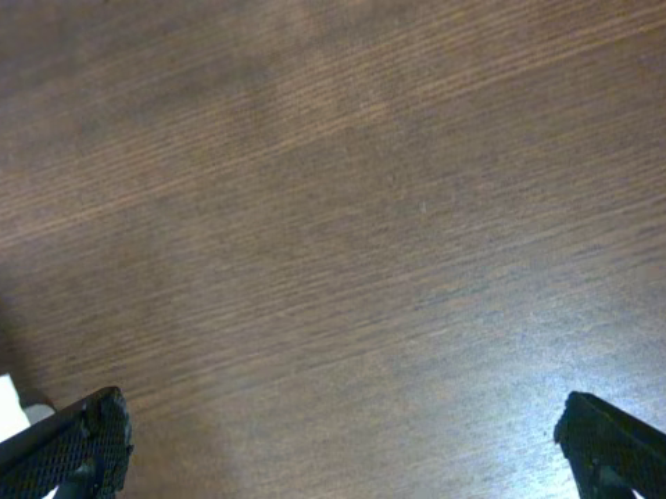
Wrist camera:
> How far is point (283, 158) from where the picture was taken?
~210 mm
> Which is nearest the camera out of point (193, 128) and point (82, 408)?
point (82, 408)
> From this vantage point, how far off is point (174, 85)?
~208 mm
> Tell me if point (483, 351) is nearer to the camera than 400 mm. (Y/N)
Y
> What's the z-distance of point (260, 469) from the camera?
~229 mm
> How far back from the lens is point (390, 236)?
~213 mm
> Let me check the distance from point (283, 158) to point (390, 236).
~62 mm
